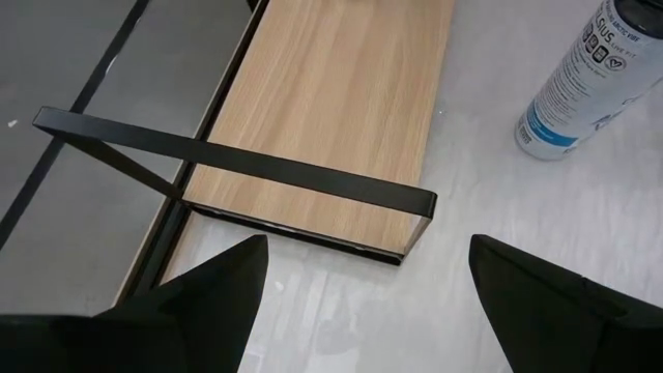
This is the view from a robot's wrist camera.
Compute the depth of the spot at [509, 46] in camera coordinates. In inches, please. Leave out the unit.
14.4

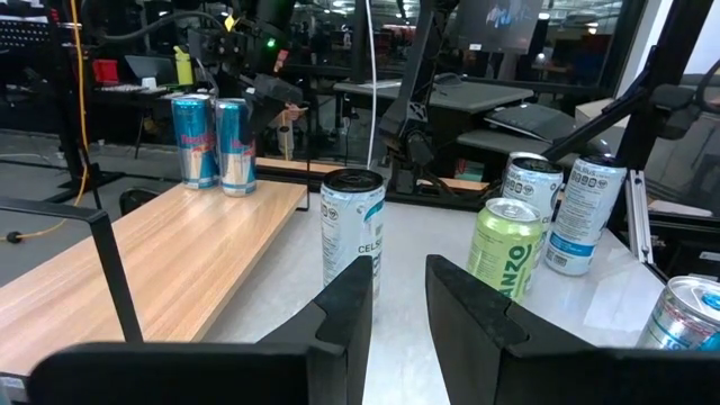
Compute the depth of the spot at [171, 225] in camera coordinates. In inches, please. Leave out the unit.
17.5

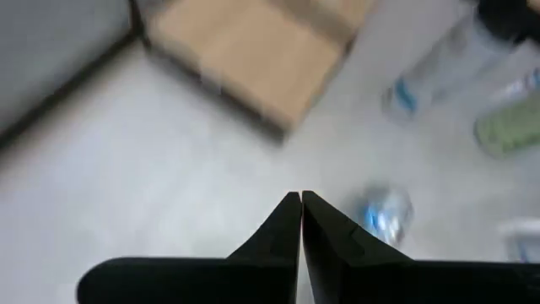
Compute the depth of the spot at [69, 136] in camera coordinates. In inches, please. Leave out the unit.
11.0

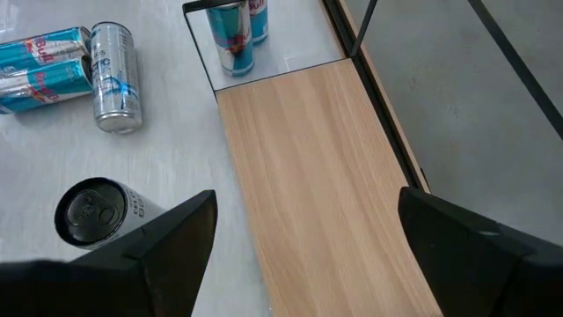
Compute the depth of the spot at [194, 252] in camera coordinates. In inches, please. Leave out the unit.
3.3

